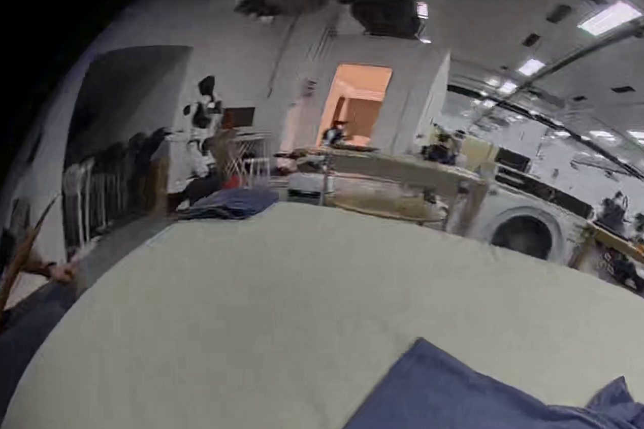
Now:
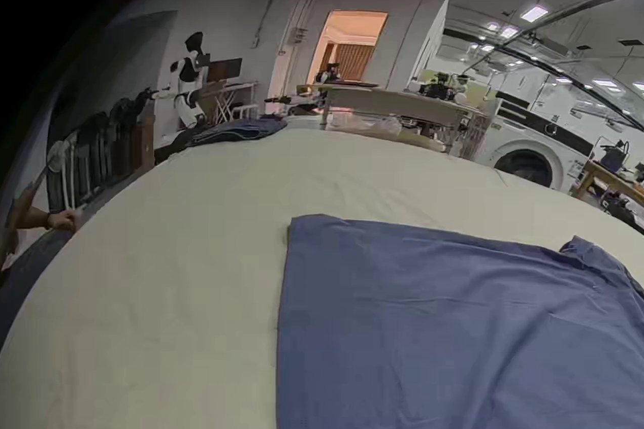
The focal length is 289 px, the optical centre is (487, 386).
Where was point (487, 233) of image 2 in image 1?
[473, 350]
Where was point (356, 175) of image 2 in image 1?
[335, 276]
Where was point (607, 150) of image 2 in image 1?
[606, 204]
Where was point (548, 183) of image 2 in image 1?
[547, 251]
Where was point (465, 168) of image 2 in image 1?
[458, 249]
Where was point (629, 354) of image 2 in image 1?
out of view
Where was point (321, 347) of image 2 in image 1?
out of view
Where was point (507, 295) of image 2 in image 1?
out of view
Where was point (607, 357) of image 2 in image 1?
out of view
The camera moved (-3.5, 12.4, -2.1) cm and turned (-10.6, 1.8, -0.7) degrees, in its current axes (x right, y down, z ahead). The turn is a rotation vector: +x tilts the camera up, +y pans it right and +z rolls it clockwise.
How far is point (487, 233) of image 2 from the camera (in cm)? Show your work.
Match in image 1: (473, 350)
Lens distortion: too large to triangulate
Depth by eye ≈ 45.2 cm
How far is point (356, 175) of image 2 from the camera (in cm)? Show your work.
Match in image 1: (335, 276)
Lens distortion: too large to triangulate
Depth by eye ≈ 42.8 cm
